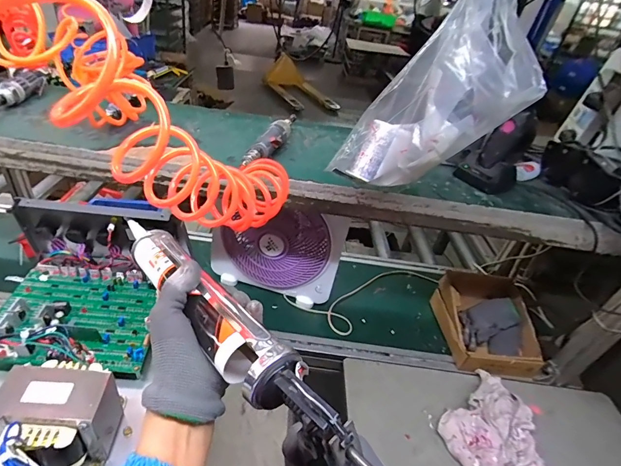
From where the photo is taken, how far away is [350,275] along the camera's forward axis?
1.030 meters

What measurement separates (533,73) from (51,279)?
67.9 centimetres

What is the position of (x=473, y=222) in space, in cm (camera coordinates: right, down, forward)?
(28.2, -1.6, 66.8)

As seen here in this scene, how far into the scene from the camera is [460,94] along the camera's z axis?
42.8 centimetres

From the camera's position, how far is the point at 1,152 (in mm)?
577

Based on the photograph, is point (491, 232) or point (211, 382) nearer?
point (211, 382)

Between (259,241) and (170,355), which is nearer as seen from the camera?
(170,355)

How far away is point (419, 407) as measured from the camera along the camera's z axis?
76.2 centimetres

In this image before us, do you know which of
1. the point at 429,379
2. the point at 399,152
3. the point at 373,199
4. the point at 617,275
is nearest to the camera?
the point at 399,152

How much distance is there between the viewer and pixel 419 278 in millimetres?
1111

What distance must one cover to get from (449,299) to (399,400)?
289mm

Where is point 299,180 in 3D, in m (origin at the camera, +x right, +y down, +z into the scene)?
(-0.021, -0.087, 0.609)

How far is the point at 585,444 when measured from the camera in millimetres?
784

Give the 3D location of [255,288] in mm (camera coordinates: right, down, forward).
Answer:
(-145, 146, 919)

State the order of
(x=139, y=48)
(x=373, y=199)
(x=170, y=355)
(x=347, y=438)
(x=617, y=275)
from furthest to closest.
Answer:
(x=139, y=48) > (x=617, y=275) > (x=373, y=199) > (x=170, y=355) > (x=347, y=438)

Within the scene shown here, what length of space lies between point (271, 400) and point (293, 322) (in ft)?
2.049

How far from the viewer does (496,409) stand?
0.730 meters

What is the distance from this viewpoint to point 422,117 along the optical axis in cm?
48.2

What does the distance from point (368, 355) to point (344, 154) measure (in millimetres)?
523

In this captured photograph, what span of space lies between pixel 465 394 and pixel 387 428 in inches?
7.89

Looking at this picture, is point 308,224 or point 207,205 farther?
point 308,224

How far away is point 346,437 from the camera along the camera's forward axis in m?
0.231

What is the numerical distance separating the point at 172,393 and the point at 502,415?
2.283 feet
